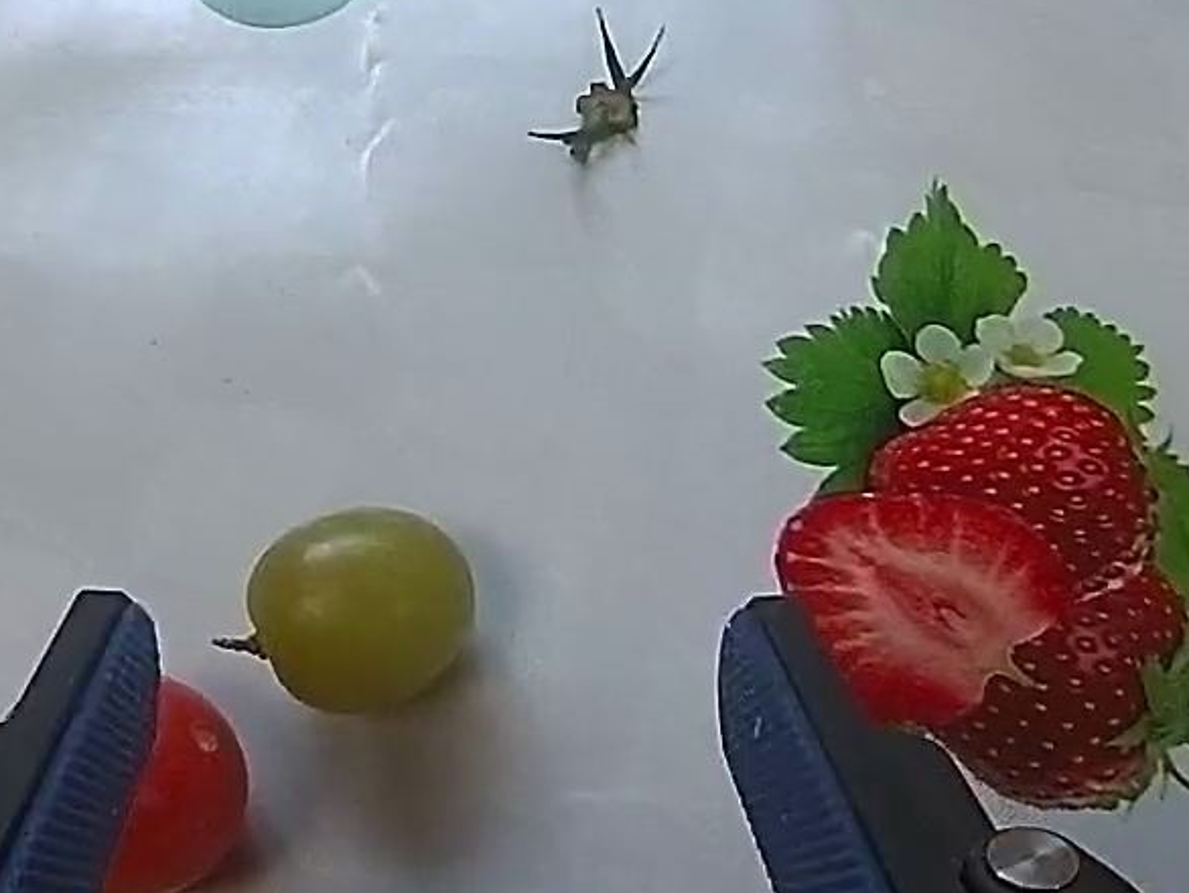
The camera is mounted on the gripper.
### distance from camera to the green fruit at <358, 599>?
14 cm from the camera.

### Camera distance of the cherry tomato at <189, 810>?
About 13 cm from the camera.

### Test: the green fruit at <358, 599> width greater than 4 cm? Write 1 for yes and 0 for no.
0

